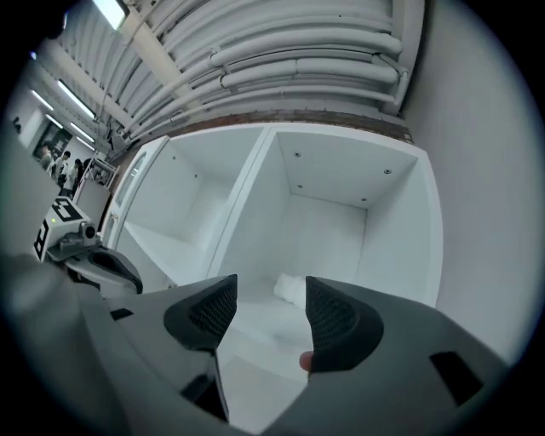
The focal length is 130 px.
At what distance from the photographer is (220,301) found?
2.65 inches

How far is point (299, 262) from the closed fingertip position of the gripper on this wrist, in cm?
27.4

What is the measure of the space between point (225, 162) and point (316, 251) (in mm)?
399

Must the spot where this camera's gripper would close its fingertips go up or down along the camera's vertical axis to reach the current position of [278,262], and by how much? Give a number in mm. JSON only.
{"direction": "down", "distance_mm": 86}

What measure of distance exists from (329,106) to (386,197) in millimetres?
768

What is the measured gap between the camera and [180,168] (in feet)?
1.389

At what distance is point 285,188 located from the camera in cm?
34.9

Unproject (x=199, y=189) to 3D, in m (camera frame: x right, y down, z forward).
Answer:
(-0.331, -0.119, 0.536)

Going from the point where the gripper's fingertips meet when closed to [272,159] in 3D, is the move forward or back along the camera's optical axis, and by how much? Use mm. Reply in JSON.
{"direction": "forward", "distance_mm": 118}

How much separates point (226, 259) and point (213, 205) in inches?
15.04

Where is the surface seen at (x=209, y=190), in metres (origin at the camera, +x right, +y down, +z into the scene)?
(-0.274, -0.110, 0.521)

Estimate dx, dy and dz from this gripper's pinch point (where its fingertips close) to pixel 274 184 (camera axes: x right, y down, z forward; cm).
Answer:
(1.2, -11.9, 15.9)

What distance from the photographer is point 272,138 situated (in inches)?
8.30

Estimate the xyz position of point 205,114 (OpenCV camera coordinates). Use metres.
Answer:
(-0.611, -0.927, 0.923)

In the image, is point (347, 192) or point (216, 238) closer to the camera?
point (216, 238)

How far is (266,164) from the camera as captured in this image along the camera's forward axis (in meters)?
0.210

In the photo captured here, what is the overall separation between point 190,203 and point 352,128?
913 mm

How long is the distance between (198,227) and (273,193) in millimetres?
370

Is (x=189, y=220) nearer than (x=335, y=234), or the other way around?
(x=335, y=234)

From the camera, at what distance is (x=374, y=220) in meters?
0.286

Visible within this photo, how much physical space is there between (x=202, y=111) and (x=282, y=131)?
1.227 meters

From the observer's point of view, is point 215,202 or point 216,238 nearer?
point 216,238

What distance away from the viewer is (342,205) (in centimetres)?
37.1

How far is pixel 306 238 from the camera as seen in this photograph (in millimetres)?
369

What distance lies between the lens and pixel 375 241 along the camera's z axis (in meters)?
0.259

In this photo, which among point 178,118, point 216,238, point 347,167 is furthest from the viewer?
point 178,118

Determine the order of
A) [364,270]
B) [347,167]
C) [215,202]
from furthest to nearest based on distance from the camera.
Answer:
[215,202] → [364,270] → [347,167]
